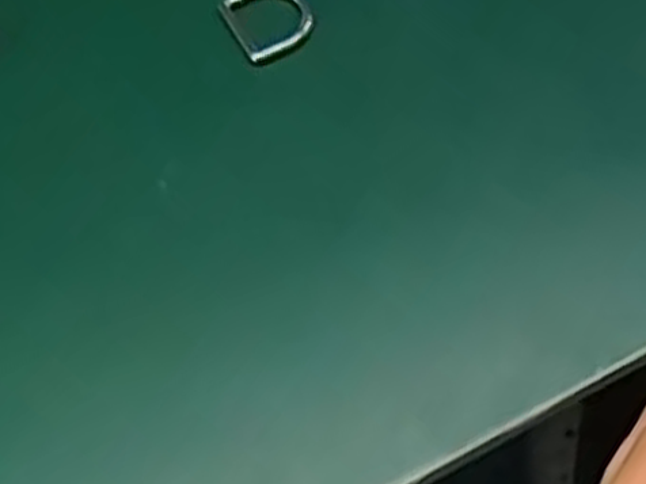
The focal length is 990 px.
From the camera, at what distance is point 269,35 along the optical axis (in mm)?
390

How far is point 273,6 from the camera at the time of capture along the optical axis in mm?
387

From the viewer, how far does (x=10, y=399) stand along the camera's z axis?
0.616 m

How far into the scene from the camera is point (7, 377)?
0.613m

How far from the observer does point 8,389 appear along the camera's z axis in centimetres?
61.5
